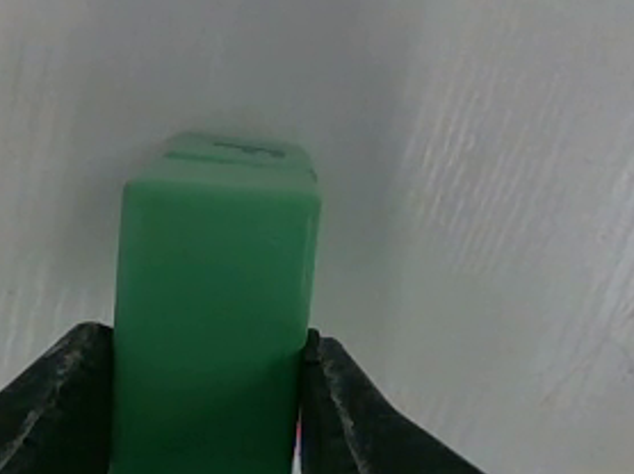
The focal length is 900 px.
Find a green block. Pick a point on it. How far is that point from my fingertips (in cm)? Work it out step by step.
Where the fingertips would meet: at (205, 354), depth ≈ 14.9 cm
Green block: at (213, 349), depth ≈ 13.8 cm
Ahead = object depth - fingertip depth = 13.8 - 14.9 = -1.1 cm
Right of the fingertips ≈ 0.2 cm
Down from the fingertips ≈ -0.2 cm
Straight-line distance = sqrt(ahead^2 + right^2 + down^2) = sqrt((-1.1)^2 + 0.2^2 + (-0.2)^2) = 1.1 cm
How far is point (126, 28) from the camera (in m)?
0.190
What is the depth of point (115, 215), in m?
0.200
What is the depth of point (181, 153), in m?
0.169
